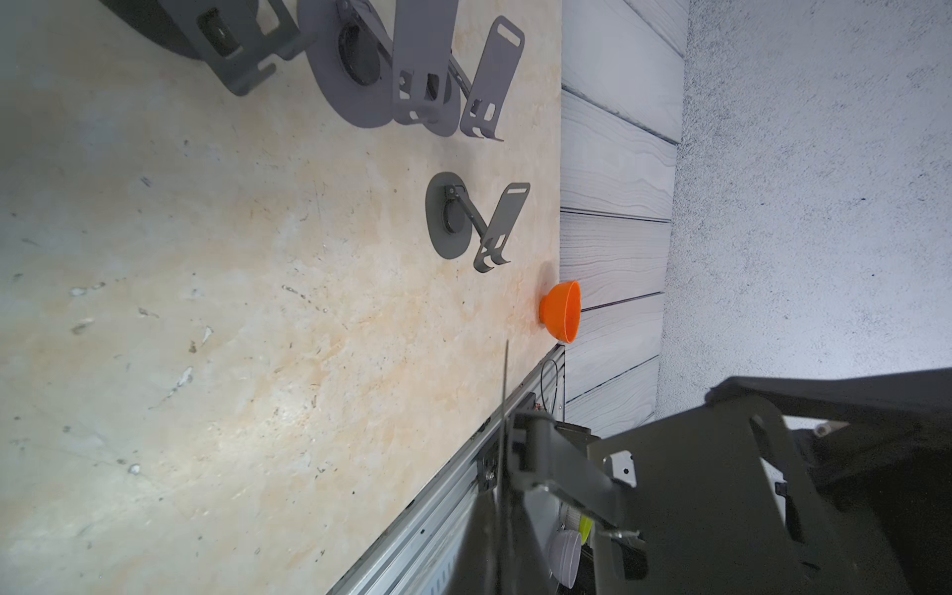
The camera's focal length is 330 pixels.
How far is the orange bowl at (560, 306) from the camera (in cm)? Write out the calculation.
True size ≈ 9.7 cm
Edge pixels: (560, 283), (560, 340)
Apparent size = 340 - 283 = 57 px
Distance = focal length × true size / apparent size = 330 × 9.7 / 57 = 56.2 cm
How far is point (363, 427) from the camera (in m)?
0.28
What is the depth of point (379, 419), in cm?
29.0
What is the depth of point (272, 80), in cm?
18.9
